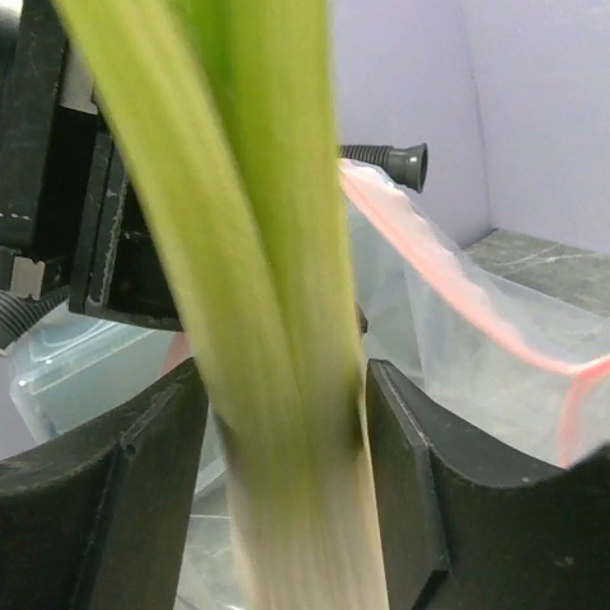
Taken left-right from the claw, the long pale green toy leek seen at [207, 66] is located 1.3 cm to the left.
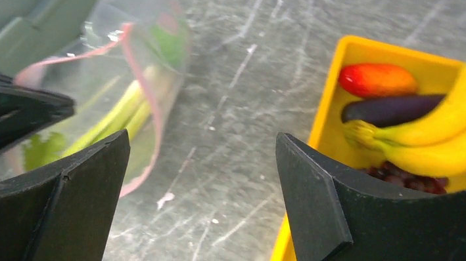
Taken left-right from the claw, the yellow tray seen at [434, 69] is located 33.2 cm to the right.
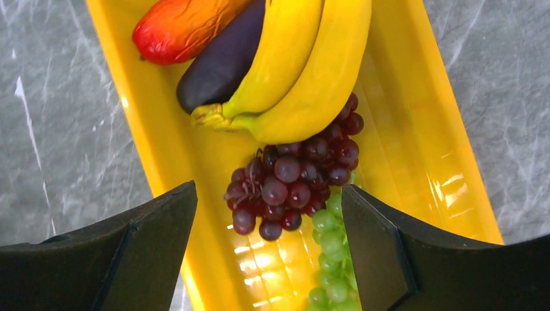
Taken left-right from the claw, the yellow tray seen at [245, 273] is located 2.9 cm to the left.
